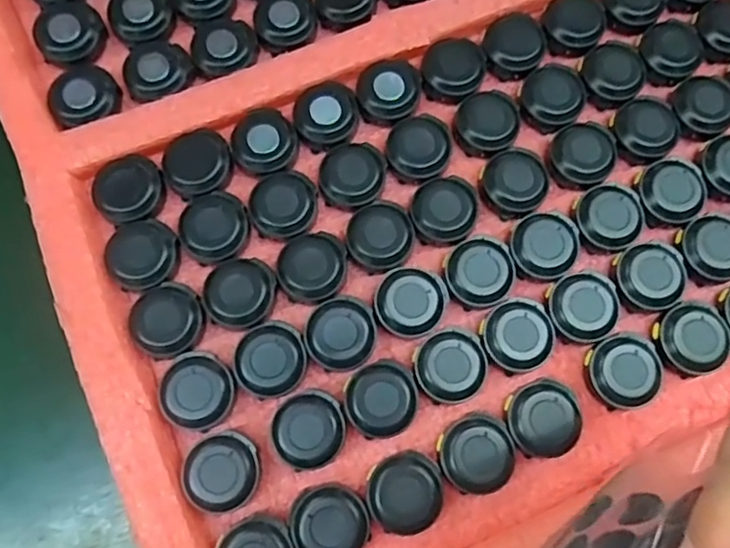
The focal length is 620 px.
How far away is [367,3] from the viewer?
11.64 inches

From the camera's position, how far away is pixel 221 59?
0.939ft

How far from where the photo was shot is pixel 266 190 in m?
0.27

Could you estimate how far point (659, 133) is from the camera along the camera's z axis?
280mm

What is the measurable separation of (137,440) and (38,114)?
0.486ft

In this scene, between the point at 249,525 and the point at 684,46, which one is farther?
the point at 684,46

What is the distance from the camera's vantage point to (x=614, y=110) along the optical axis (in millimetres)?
290

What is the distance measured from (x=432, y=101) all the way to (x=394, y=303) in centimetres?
10.2

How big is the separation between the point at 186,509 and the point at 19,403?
9.6 centimetres

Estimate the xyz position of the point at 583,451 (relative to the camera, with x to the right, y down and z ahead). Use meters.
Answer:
(0.090, 0.073, 0.255)

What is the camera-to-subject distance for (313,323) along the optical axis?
0.846 ft

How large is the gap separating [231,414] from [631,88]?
0.23 m

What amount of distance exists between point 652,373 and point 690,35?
0.16 meters

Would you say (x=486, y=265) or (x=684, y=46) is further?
(x=684, y=46)

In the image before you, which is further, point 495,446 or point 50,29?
point 50,29

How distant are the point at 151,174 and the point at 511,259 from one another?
0.16 meters

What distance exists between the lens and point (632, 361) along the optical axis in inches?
9.98

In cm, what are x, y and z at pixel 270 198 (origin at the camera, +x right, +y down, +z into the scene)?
(-4.0, -3.3, 26.8)

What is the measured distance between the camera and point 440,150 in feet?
0.91

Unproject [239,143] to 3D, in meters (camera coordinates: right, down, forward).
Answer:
(-0.056, -0.058, 0.276)

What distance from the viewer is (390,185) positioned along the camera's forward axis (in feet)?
0.93
